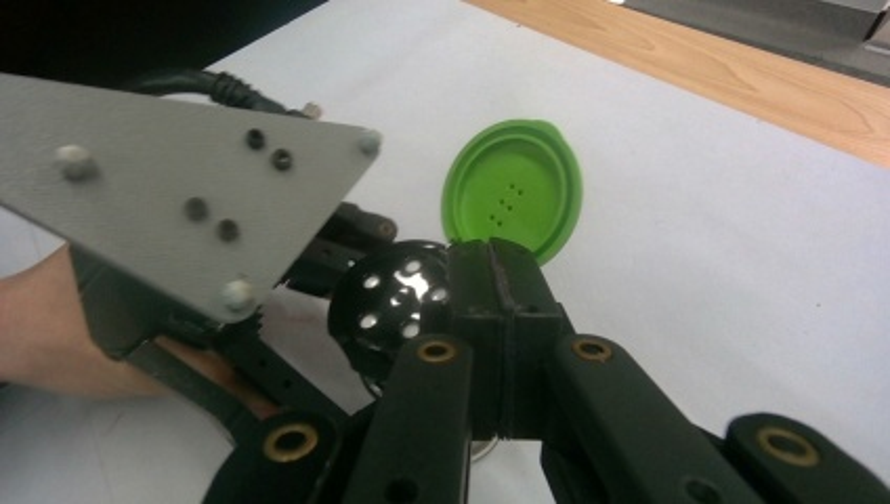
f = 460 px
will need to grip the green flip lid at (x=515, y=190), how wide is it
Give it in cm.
3.2 cm or so.
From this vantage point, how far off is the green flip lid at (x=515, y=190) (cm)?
Estimated at 10.8 cm.
